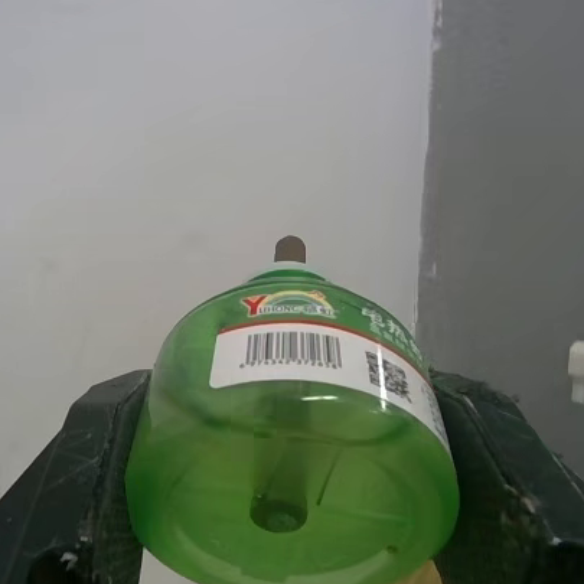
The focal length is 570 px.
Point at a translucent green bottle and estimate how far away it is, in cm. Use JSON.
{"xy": [290, 476], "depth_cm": 6.9}
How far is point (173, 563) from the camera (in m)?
0.080
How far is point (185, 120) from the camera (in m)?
0.284
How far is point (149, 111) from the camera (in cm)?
26.0
